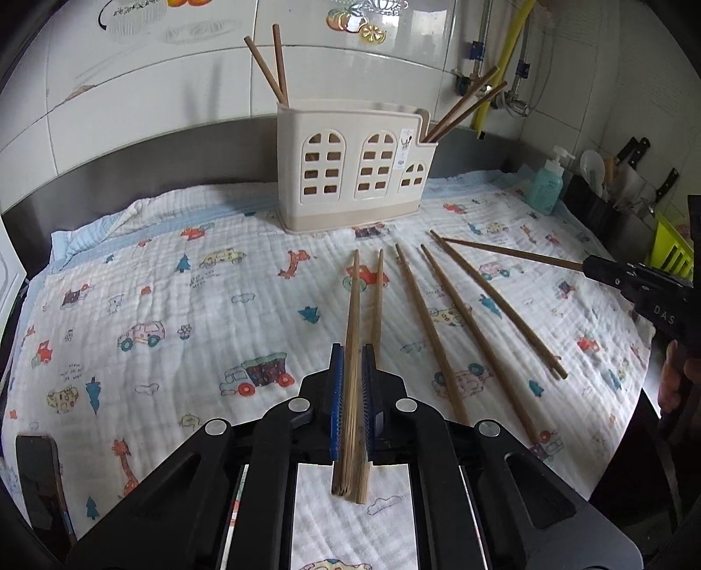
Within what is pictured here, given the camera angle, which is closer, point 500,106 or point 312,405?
point 312,405

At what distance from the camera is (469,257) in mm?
312

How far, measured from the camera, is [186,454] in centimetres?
4.8

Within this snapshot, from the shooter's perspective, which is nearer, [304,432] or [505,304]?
[304,432]

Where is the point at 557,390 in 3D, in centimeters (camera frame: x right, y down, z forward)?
(19.0, 10.0, 18.3)

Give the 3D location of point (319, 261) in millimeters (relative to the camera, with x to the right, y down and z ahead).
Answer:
(-35, -23, 271)

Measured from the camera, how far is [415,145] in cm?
28.1

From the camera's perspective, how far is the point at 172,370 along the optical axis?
16.3 cm

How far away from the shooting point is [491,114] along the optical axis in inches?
18.41

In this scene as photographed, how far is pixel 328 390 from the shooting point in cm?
8.3

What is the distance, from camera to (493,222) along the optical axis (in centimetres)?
38.4

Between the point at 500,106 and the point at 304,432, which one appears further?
the point at 500,106

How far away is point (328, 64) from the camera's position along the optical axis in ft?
0.98

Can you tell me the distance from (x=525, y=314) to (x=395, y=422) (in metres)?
0.25

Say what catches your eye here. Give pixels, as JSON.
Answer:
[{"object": "chopstick", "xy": [353, 316]}]

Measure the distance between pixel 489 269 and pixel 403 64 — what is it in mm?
358

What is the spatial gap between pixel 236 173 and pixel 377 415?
37.1 centimetres
